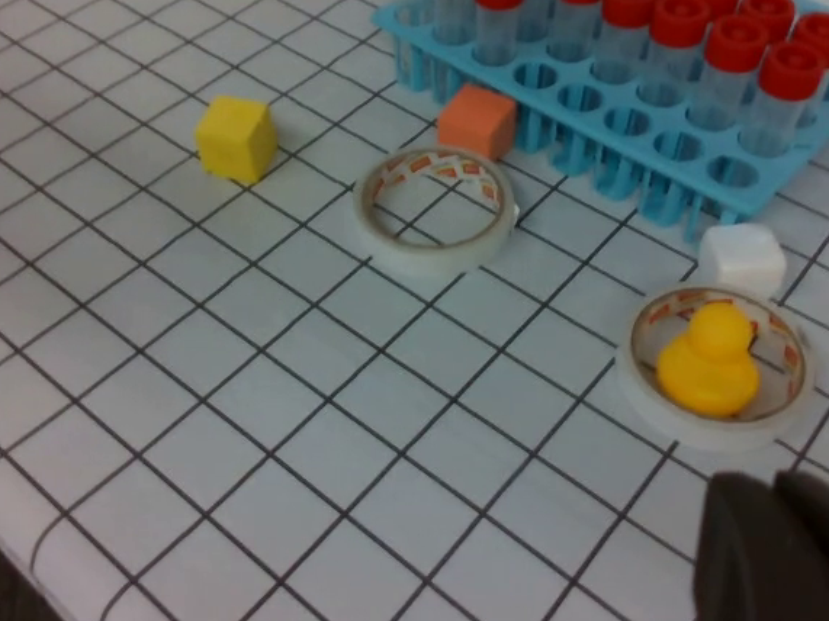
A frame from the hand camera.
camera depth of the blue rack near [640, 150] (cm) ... 47.3
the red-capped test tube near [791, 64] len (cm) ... 6.0
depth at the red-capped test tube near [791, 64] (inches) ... 17.3
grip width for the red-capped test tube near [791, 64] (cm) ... 2.4
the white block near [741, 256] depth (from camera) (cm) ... 45.4
